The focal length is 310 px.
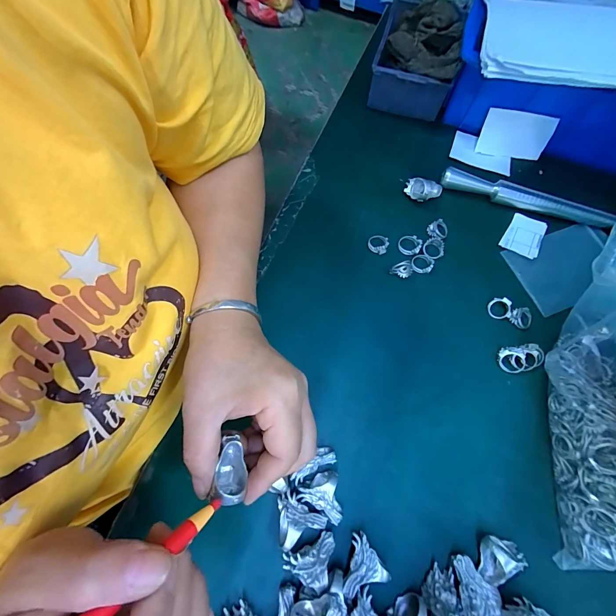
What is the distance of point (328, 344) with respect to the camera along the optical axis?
297mm

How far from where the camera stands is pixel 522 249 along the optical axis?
1.100ft

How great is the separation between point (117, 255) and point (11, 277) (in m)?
0.04

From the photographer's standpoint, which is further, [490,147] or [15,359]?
[490,147]

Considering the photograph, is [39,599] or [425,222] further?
[425,222]

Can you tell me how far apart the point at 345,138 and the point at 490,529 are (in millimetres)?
425

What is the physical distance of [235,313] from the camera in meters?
0.21

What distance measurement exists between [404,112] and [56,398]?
0.45 metres

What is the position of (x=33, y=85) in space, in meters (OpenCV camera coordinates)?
(-0.092, -0.075, 0.106)

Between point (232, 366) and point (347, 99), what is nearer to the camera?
point (232, 366)

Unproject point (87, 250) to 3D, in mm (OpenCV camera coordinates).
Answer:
(-97, -25, 139)

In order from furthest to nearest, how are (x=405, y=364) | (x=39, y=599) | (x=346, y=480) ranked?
(x=405, y=364) → (x=346, y=480) → (x=39, y=599)

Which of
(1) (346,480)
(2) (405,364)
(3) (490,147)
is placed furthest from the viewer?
(3) (490,147)

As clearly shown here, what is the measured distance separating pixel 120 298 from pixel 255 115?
16.6cm

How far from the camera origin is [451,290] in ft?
1.05

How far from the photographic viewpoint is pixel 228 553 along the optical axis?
24.8 centimetres

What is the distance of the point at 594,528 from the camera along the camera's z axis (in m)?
0.23

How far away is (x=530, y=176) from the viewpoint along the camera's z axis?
14.76 inches

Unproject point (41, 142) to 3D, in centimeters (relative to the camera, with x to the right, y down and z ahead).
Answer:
(-9.7, -6.0, 11.4)

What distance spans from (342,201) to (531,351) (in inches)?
9.62

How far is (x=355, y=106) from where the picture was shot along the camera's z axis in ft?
1.32

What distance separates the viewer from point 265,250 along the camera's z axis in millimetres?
334
